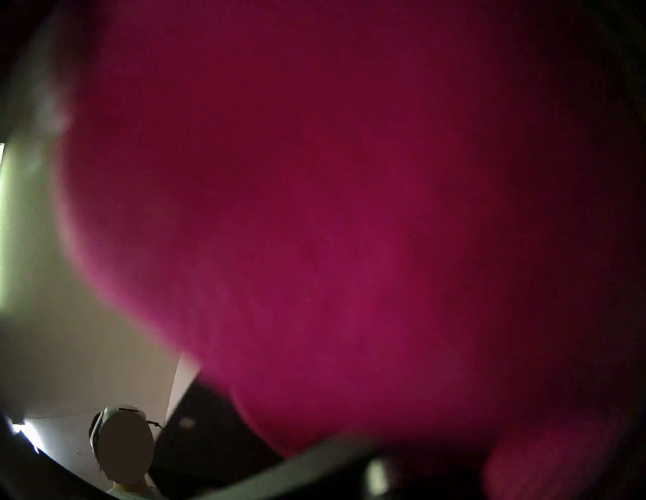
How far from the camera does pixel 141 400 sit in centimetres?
243.6

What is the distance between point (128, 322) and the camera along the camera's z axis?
81.21 inches

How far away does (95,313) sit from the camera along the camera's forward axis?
1.787 m

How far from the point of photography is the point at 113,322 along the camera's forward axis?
76.54 inches

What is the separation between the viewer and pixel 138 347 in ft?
7.329

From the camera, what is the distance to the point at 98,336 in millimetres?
1854

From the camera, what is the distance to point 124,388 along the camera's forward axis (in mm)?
2210

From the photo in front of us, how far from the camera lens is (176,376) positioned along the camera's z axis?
271.3 cm

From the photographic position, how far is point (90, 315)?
5.745 feet
